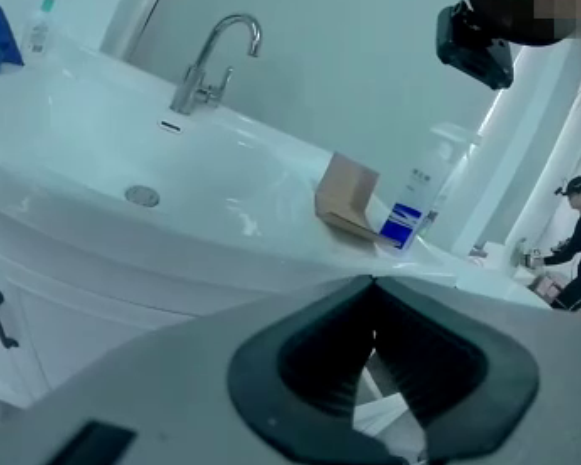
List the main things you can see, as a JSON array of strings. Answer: ["sink", "faucet", "drain", "brown cardboard item", "clear bottle with a blue label", "mirror", "white cabinet", "person in dark clothing"]
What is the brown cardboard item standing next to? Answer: The brown cardboard item is next to a clear bottle with a blue label, on the edge of the sink.
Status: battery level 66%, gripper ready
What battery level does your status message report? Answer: The battery level is reported as 66%.
Straight-line distance, the faucet near (191, 88) to the point at (211, 93)? Round it. Spell it out. Answer: five centimetres
Answer this for the image: the point at (386, 197) closer to the camera than the faucet near (191, 88)? (yes/no) Answer: no
I'd like the distance from the camera to the cardboard box near (347, 194). Round it. Spell it out. Answer: fifty-four centimetres
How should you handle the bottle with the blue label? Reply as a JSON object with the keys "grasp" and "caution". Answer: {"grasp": "close the jaws gently around the sides of the body", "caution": "keep it upright, avoid squeezing hard, and don't knock the cardboard beside it"}
